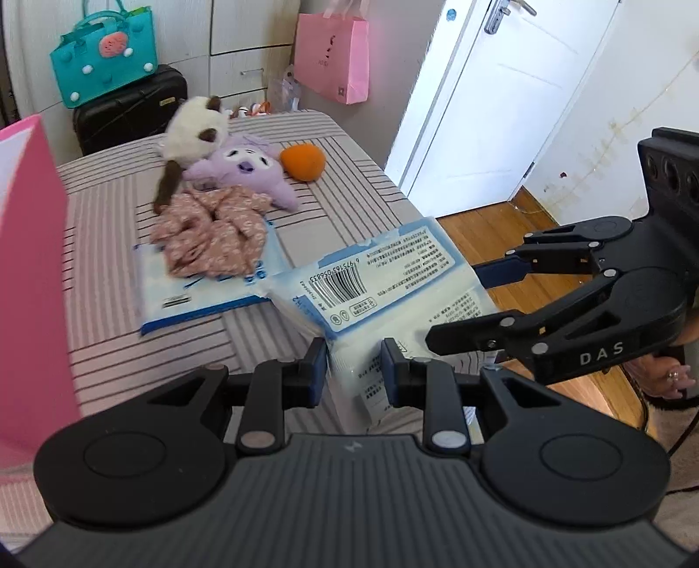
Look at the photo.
<question>Relative to pixel x=481, y=392, how far back does pixel x=226, y=122 sit? Roughly is fine.</question>
<answer>about 21 centimeters</answer>
<question>camera-to-pixel x=129, y=101 minus camera-to-pixel x=341, y=529? Roughly is fine.</question>
<answer>about 60 centimeters</answer>
<question>How far is pixel x=264, y=393 from where the picture was taken? Roughly is fine.</question>
<answer>about 8 centimeters</answer>
